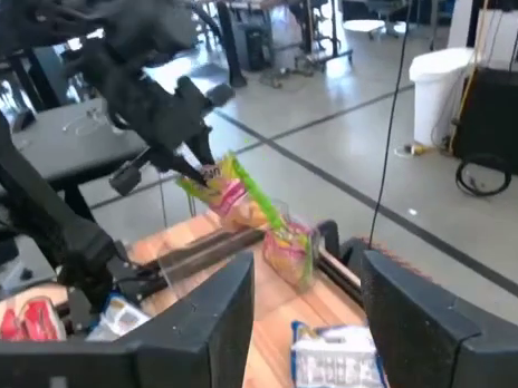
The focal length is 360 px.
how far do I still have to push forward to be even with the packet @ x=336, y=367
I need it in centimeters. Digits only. 27.9
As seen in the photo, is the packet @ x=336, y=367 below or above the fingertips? Below.
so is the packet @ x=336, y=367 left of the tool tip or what No.
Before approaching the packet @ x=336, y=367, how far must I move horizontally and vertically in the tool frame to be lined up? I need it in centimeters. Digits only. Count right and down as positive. 6.9, 32.1
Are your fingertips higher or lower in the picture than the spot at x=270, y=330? Higher.
